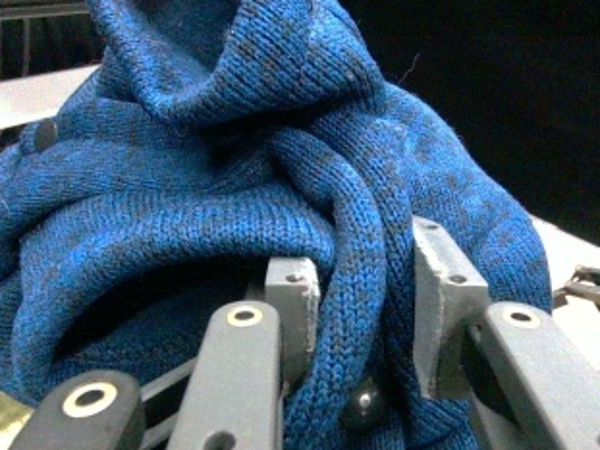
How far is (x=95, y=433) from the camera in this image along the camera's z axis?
5.2 cm

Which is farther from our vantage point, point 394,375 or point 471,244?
point 471,244

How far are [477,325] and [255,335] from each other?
0.041m

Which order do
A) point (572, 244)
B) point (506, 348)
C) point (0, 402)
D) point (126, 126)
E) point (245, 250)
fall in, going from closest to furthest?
1. point (506, 348)
2. point (245, 250)
3. point (126, 126)
4. point (0, 402)
5. point (572, 244)

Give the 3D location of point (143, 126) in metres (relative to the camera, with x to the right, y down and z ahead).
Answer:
(-0.039, -0.024, 0.105)

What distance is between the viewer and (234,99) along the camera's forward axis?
0.280ft

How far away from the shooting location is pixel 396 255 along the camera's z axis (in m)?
0.090

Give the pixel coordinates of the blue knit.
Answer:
(201, 186)

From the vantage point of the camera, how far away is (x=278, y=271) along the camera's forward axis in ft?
0.269

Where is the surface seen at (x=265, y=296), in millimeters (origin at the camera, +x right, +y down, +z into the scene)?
(-6, 13, 78)

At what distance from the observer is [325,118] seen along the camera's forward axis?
0.095 metres

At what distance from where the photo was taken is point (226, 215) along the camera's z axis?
3.47 inches

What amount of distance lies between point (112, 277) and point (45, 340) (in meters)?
0.021

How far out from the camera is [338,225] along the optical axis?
87 mm

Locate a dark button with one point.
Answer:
(43,136)

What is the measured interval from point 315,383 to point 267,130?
5.6 centimetres

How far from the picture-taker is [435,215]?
0.366 ft

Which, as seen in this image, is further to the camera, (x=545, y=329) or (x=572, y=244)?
(x=572, y=244)

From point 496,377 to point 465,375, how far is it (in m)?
0.012
